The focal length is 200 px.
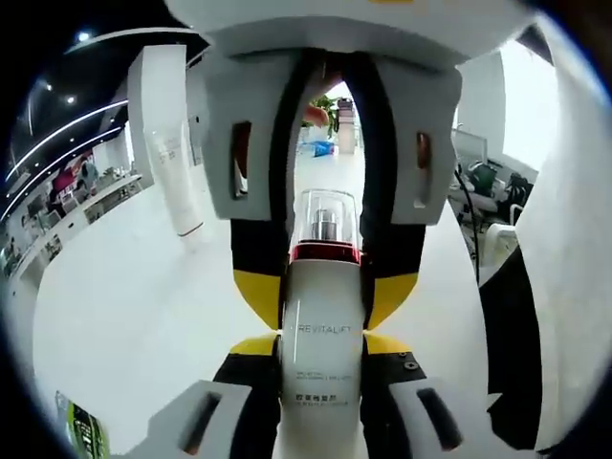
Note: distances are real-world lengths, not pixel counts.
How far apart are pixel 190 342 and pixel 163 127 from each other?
240mm

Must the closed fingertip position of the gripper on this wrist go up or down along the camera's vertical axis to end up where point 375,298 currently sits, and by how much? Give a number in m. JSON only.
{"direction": "up", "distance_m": 0.026}

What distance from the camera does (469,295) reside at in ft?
0.552

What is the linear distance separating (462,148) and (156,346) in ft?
6.469

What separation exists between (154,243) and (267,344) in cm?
33.1

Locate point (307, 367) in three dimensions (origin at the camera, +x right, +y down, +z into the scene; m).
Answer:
(-0.003, 0.051, 0.071)

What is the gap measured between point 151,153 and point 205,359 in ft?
0.749

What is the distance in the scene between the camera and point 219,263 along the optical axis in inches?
9.16

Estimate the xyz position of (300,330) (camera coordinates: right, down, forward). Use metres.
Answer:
(-0.006, 0.037, 0.078)

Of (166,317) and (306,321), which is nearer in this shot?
(306,321)

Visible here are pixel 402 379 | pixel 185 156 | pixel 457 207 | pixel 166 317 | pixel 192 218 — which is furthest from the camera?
pixel 457 207

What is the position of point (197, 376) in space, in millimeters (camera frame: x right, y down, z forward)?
(-93, 106, 114)

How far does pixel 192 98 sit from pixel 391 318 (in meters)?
3.866

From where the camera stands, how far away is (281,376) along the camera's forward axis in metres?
0.074

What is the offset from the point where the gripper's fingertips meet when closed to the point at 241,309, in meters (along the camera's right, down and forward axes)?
(-0.067, 0.013, 0.051)

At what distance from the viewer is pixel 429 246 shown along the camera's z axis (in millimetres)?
245

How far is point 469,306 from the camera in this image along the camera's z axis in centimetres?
15.7

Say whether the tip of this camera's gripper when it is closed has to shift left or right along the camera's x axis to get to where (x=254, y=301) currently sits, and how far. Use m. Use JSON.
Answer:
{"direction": "left", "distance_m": 0.024}

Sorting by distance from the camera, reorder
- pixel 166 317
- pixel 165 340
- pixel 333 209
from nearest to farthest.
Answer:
pixel 333 209 → pixel 165 340 → pixel 166 317

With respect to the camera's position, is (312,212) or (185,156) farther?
(185,156)

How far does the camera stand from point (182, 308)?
171mm

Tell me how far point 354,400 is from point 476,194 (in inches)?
65.27

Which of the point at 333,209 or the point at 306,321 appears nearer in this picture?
the point at 306,321

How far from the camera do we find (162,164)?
17.6cm

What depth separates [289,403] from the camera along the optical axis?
6.5 centimetres

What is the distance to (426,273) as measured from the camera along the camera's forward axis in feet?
0.665

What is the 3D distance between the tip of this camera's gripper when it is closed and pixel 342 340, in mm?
51
